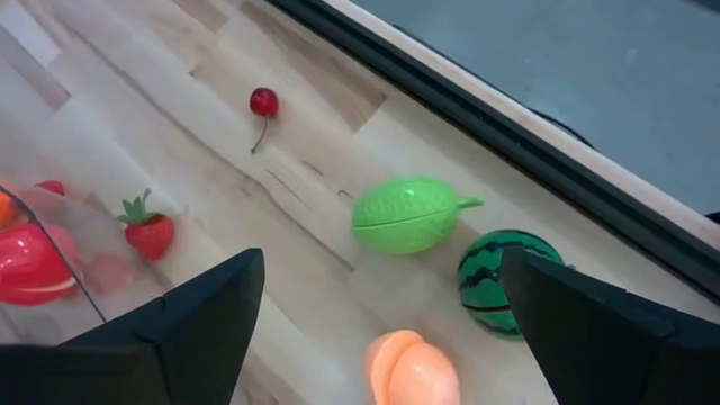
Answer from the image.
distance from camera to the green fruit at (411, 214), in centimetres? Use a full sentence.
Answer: From where the picture was taken, the green fruit at (411, 214) is about 21.9cm away.
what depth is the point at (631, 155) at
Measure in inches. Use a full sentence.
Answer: The z-distance from the camera to the point at (631, 155) is 41.9in.
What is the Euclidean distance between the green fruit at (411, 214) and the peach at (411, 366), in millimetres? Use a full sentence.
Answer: Measured point to point, the green fruit at (411, 214) and the peach at (411, 366) are 85mm apart.
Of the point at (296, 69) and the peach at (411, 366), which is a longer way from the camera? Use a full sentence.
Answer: Comparing how far the point at (296, 69) and the peach at (411, 366) are from the camera, the farther is the point at (296, 69).
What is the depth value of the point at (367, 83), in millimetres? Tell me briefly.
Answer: The point at (367, 83) sits 294mm from the camera.
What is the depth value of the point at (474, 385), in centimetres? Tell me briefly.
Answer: From the lens, the point at (474, 385) is about 22.9cm away.
